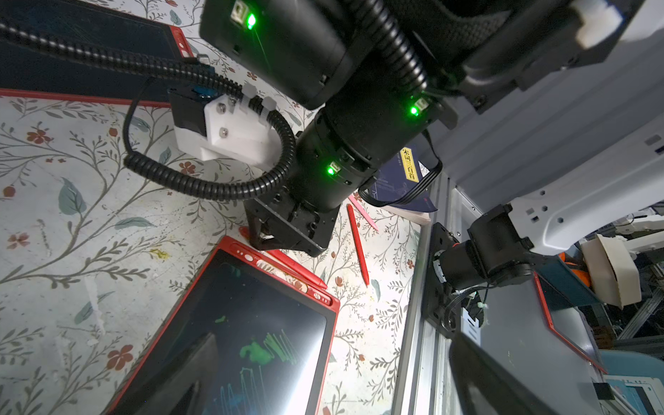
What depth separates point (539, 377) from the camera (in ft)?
1.386

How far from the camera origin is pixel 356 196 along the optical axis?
384 millimetres

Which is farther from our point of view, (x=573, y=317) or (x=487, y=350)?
(x=573, y=317)

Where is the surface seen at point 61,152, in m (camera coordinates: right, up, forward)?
(-0.225, 0.043, 0.198)

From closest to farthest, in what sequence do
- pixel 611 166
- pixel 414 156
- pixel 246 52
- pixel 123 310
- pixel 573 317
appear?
pixel 246 52
pixel 123 310
pixel 611 166
pixel 414 156
pixel 573 317

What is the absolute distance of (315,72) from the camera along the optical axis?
0.103 m

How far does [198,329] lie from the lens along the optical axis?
189 mm

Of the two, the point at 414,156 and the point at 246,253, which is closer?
the point at 246,253

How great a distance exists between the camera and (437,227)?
1.494 feet

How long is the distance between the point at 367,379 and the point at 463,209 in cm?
46.8

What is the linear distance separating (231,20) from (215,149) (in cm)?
9.5

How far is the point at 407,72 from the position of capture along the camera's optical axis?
105mm

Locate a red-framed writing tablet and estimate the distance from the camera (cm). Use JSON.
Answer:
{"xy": [248, 327], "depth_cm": 20.9}

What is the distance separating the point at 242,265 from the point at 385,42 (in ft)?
0.680

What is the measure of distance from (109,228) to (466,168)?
0.667 m

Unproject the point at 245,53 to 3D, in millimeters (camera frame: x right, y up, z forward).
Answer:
(-35, 59, 98)

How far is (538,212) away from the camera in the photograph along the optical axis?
27.3 centimetres

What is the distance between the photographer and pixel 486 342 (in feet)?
1.270

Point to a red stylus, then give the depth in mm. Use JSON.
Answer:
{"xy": [286, 262], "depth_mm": 259}
